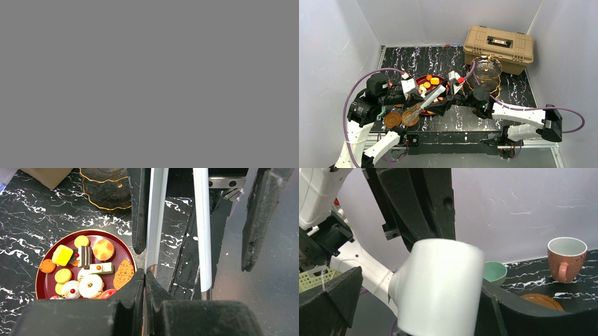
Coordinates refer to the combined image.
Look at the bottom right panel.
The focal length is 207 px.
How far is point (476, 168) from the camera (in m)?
0.563
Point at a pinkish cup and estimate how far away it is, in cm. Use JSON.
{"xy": [567, 257], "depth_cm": 48.2}
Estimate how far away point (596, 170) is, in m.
0.542
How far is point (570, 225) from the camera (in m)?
0.631
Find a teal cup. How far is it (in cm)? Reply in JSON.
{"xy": [494, 271], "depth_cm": 60.2}
